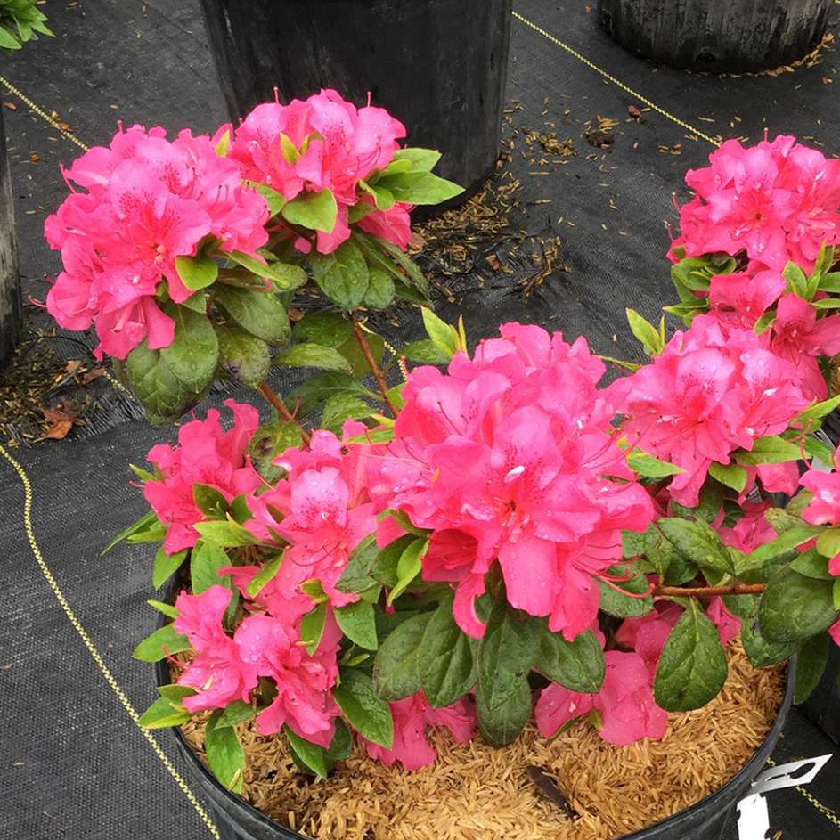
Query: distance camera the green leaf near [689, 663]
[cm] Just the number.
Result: 75.6
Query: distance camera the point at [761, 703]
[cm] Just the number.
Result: 88.8
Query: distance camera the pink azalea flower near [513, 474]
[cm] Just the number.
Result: 62.9
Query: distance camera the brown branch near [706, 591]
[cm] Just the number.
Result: 76.1
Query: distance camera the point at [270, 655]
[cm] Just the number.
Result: 74.5
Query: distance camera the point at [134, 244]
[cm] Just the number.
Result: 72.7
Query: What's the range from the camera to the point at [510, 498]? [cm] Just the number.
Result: 63.9
